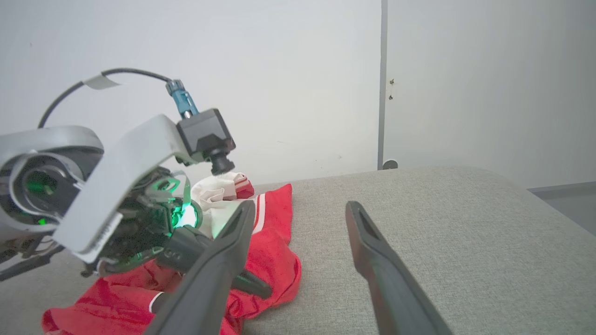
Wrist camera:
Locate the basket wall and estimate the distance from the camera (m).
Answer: not visible
When you look at this photo, can you tell me which of the two, point <334, 36> or point <59, 289>, is positioned farther away from the camera that took it?
Answer: point <334, 36>
Estimate the true distance between point <476, 173> and point <139, 102>. Use m.
Answer: 0.736 meters
Find the distance between the white wall at <279, 70> and the camera. Use m.
Answer: 0.538 meters
